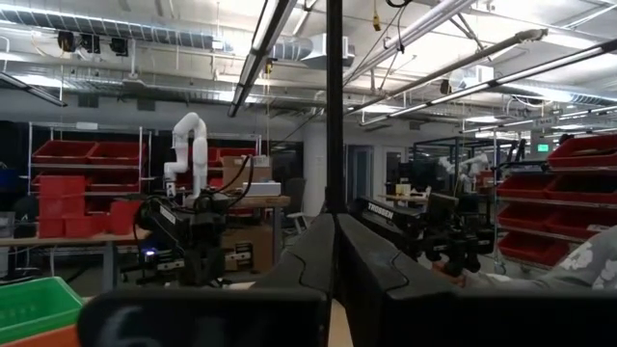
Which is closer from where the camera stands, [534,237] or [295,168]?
[534,237]

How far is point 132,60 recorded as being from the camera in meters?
3.880

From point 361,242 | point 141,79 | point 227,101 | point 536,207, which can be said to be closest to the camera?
point 361,242

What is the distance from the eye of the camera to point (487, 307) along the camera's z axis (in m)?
0.034

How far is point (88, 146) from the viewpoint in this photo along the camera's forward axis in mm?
3562

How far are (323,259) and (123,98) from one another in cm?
544.1

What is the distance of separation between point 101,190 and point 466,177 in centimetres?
502.6

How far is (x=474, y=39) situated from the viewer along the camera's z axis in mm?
3300

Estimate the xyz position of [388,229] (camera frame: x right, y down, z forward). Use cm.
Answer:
(23.2, 15.7, 92.2)

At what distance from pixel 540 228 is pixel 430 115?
99.46 inches

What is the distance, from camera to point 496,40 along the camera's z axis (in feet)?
11.266

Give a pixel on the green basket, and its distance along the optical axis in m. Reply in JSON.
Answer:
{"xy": [34, 304], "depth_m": 0.301}

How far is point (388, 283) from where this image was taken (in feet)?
0.204

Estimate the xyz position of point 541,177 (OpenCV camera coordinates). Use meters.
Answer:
(2.380, 0.013, 3.191)

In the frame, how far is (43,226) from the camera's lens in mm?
1871

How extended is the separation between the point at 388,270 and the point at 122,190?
4110 millimetres

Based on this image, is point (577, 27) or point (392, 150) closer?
point (577, 27)

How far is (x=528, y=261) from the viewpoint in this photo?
11.520ft
